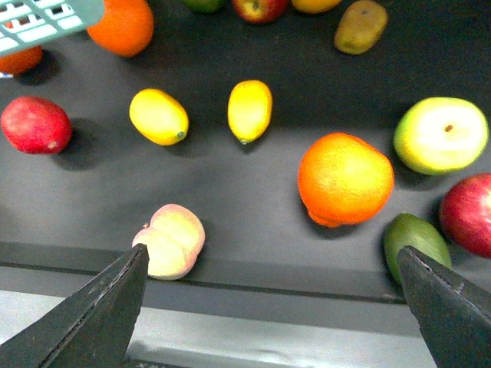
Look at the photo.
Please report the left/right offset of the lemon from the gripper. Tell me briefly. Answer: Estimate: 113 mm to the left.
In the direction the fingers point, how far is the lemon ahead of the jaws? Tell me briefly. Answer: 286 mm forward.
